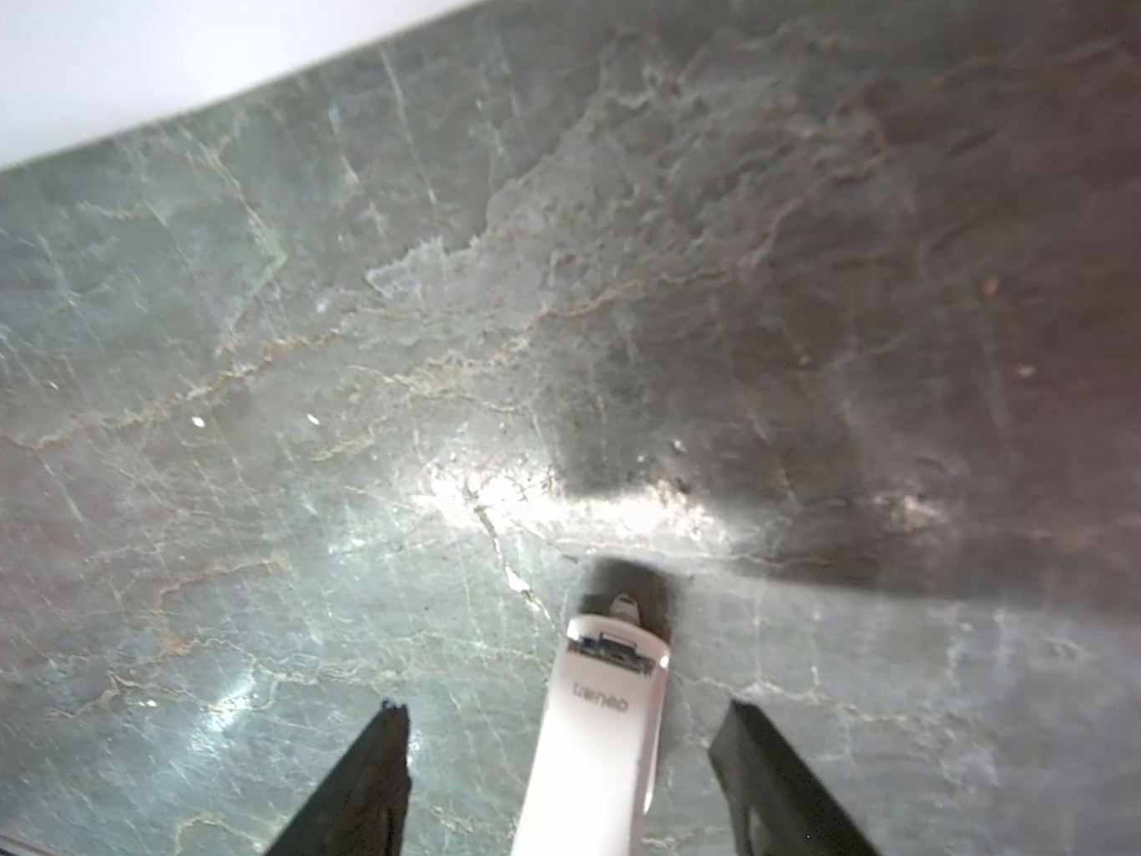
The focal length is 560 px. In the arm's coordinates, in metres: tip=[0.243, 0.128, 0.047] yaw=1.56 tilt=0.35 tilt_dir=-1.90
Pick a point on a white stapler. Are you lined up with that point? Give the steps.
White stapler: pixel (591, 792)
Going straight down, the gripper lands at: (608, 627)
Gap right in the image ≈ 0.002 m
Gap up in the image ≈ -0.023 m
Image right, in the arm's axes = (cos(yaw), sin(yaw)) = (cos(1.56), sin(1.56)) = (0.011, 1.000)
Image up, in the arm's axes = (-sin(yaw), cos(yaw)) = (-1.000, 0.011)
Move = gap right × image right + gap up × image up = 0.002 × (0.011, 1.000) + (-0.023) × (-1.000, 0.011) = (0.023, 0.002) m
New position = tip + move = (0.243, 0.128) + (0.023, 0.002) = (0.266, 0.130) m
Distance to move = √(0.023² + 0.002²) = 0.023 m
Lined up (within 0.02 m)? 0.023 ≥ 0.02, so no
